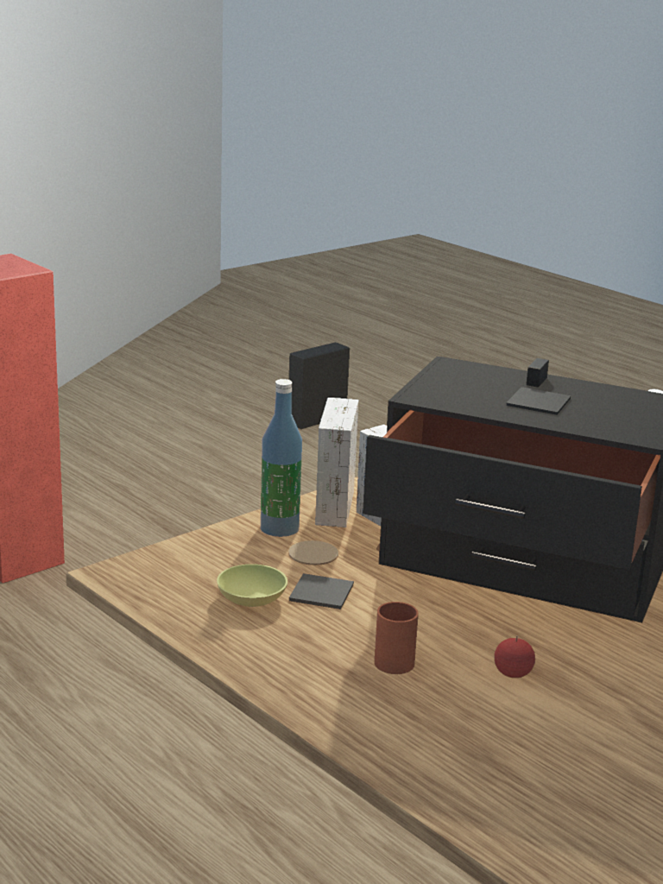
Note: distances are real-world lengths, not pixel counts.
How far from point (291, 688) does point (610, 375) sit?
459.0cm

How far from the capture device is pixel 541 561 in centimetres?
236.4

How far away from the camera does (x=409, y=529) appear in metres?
2.443

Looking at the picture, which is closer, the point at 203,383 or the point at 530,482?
the point at 530,482

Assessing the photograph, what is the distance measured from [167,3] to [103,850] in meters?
4.460

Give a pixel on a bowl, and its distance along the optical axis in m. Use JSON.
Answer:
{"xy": [252, 584], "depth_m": 2.403}

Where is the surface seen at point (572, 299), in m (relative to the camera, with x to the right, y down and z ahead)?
(1.352, -0.800, 7.606)

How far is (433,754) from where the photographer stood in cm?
196.5

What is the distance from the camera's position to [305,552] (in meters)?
2.534

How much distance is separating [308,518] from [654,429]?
72.1 centimetres

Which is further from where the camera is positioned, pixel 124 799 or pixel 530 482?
pixel 124 799

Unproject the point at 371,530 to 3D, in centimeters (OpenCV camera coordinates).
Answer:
(7.8, 17.2, 263.9)

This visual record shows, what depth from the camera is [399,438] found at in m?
2.399

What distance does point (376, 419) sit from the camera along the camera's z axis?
5780 mm

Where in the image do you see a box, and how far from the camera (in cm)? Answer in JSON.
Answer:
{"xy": [336, 462], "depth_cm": 259.6}

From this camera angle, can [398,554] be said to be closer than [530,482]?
No

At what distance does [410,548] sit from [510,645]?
36.4 cm

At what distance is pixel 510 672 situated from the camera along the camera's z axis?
7.024 feet

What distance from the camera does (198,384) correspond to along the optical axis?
239.58 inches
